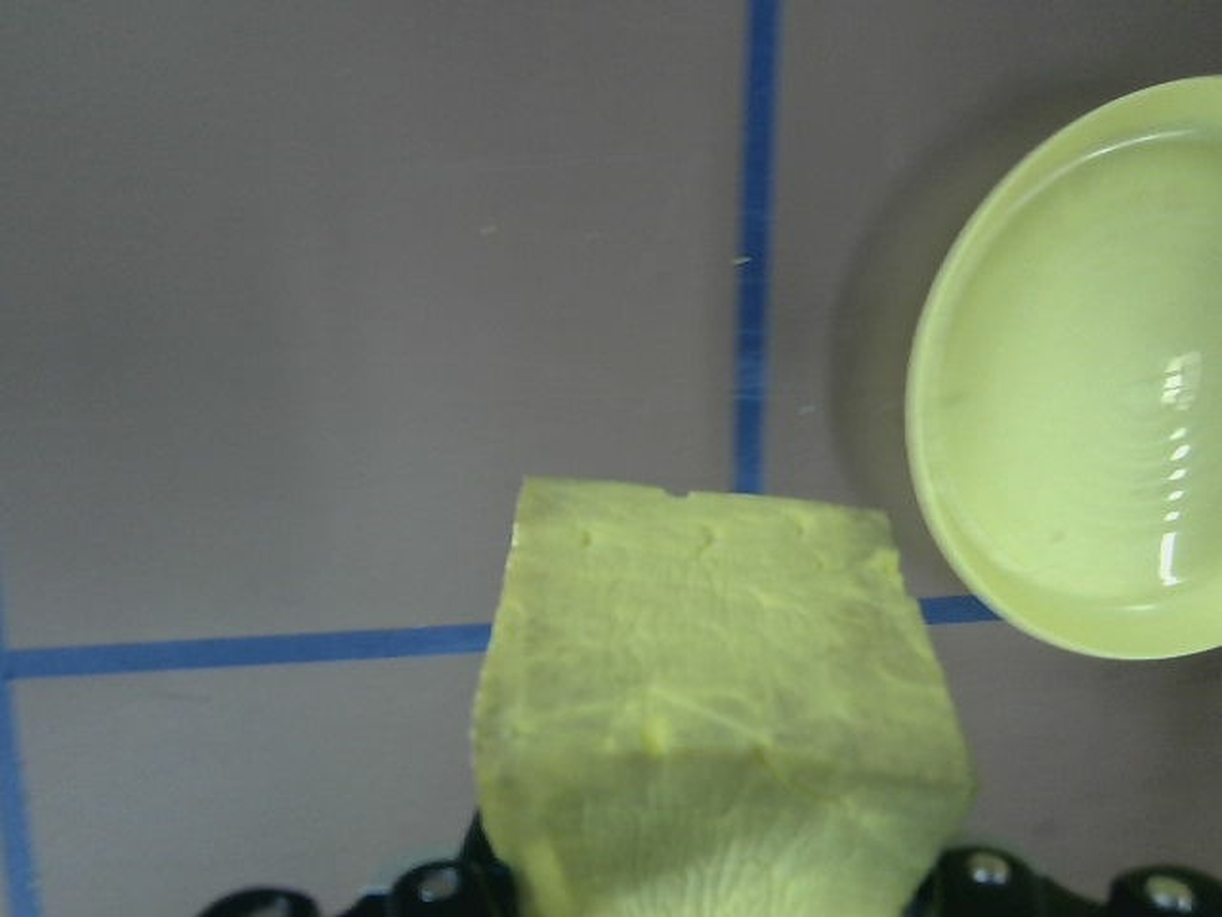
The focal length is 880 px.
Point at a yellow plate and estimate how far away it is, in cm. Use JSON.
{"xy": [1066, 383], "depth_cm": 29.2}
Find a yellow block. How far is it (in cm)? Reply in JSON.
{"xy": [652, 803], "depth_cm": 11.0}
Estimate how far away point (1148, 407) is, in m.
0.30
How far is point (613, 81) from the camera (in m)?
0.26
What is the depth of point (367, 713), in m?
0.29
